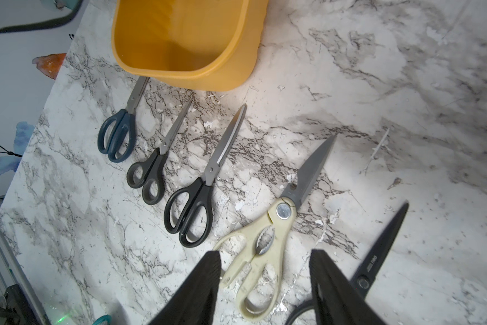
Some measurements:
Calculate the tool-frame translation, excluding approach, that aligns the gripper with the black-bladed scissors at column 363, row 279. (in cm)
Shift 8.8 centimeters right and 7.0 centimeters down.

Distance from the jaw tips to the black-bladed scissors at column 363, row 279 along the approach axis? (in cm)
Looks like 3.8 centimeters.

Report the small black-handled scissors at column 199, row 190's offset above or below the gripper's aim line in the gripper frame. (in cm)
It's 4.2 centimeters down in the gripper's frame.

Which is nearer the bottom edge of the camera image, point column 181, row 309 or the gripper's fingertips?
Point column 181, row 309 is nearer the bottom of the camera image than the gripper's fingertips.

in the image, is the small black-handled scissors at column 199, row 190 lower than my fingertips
No.

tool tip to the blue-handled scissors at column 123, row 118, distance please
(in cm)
Around 27.2 centimeters to the blue-handled scissors at column 123, row 118.

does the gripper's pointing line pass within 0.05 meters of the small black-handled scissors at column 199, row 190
No.

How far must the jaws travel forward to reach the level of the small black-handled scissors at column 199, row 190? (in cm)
About 11.5 centimeters along the axis.

